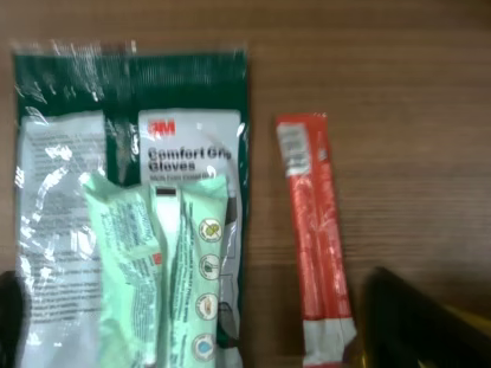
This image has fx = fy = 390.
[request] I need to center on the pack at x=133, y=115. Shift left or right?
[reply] Left
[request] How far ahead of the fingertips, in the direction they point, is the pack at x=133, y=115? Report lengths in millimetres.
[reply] About 141 millimetres
